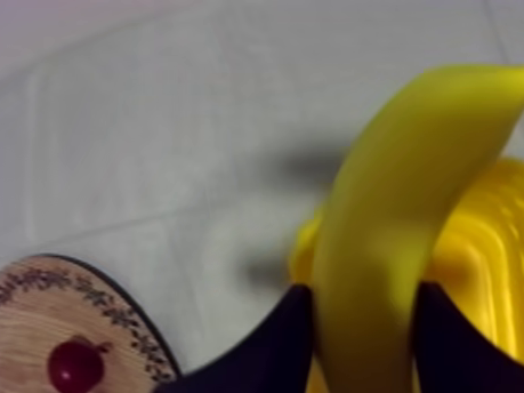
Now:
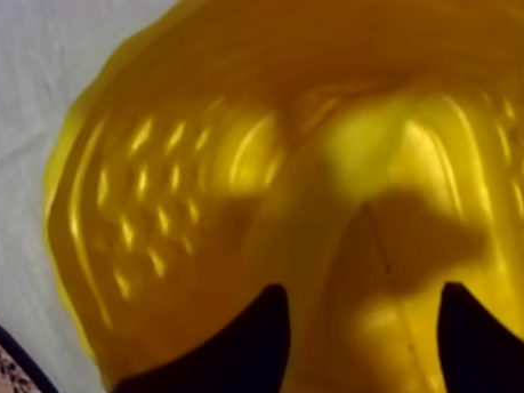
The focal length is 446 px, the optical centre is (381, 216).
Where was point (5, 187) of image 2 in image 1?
[187, 227]
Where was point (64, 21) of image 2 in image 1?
[254, 129]
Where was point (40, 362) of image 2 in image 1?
[178, 353]
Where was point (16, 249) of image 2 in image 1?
[185, 271]
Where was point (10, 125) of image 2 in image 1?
[201, 187]
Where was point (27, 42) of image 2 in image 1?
[223, 135]
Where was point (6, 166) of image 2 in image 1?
[191, 213]
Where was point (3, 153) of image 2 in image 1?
[191, 204]
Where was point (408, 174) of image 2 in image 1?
[463, 275]
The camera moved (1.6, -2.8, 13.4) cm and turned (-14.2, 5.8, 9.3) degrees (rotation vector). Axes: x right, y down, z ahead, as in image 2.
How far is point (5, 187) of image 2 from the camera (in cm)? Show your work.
Same point in image 1: (187, 227)
Lens distortion: too large to triangulate
Depth by eye ≈ 18.3 cm
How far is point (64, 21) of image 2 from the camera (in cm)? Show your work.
Same point in image 1: (254, 129)
Lens distortion: too large to triangulate
Depth by eye ≈ 17.7 cm
